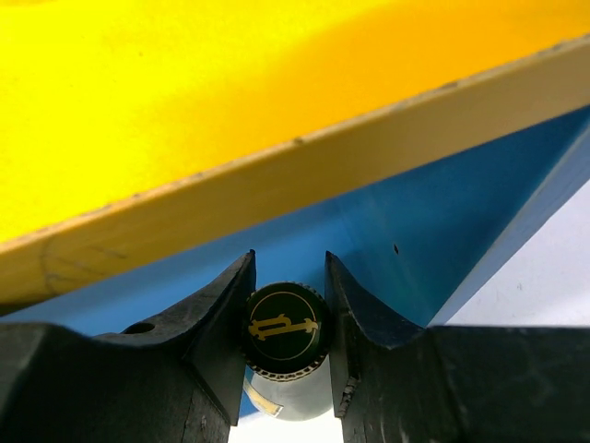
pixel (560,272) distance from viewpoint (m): 0.286
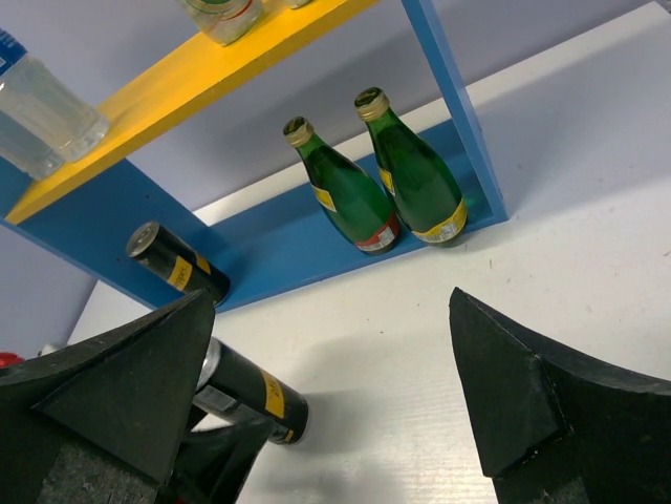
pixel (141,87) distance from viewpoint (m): 0.481
